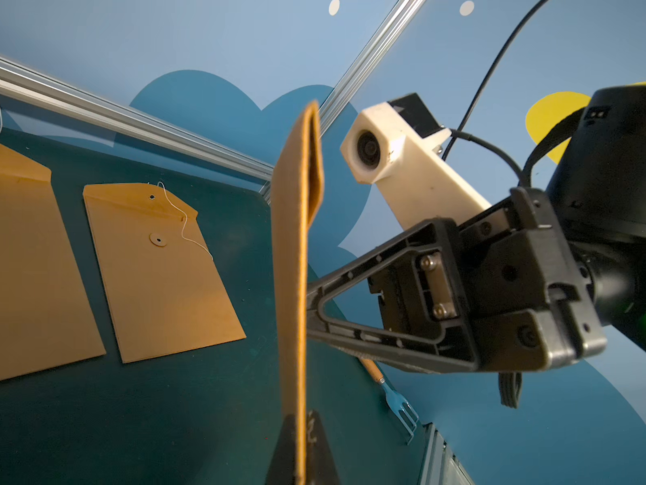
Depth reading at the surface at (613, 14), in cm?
roughly 51.4 cm
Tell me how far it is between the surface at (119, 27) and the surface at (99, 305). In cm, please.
roughly 33.9 cm
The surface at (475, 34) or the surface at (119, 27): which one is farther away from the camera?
the surface at (475, 34)
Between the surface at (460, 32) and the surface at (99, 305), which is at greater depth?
the surface at (460, 32)
